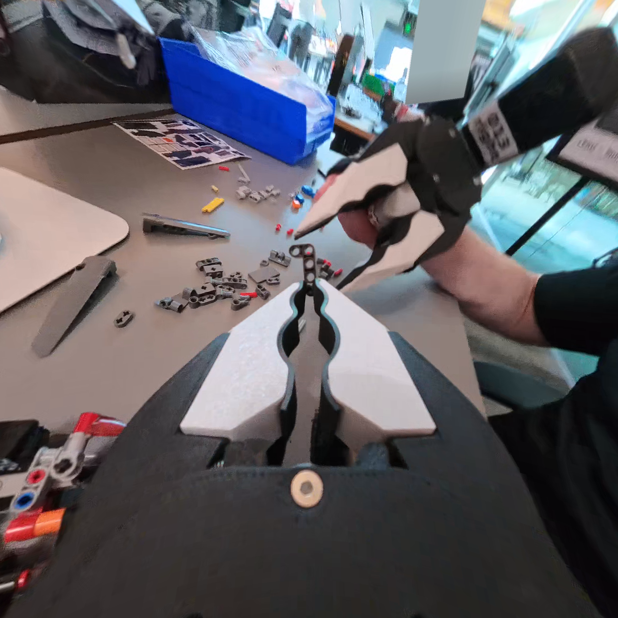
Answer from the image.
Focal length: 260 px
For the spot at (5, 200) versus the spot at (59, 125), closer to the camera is the spot at (5, 200).
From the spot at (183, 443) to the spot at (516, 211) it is four hundred eighty-nine centimetres.
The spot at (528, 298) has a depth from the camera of thirty-five centimetres.
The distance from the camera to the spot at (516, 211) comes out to three hundred sixty-seven centimetres.
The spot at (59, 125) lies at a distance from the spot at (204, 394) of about fifty-one centimetres.
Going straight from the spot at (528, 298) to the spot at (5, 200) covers fifty-nine centimetres.
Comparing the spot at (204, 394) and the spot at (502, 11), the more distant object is the spot at (502, 11).
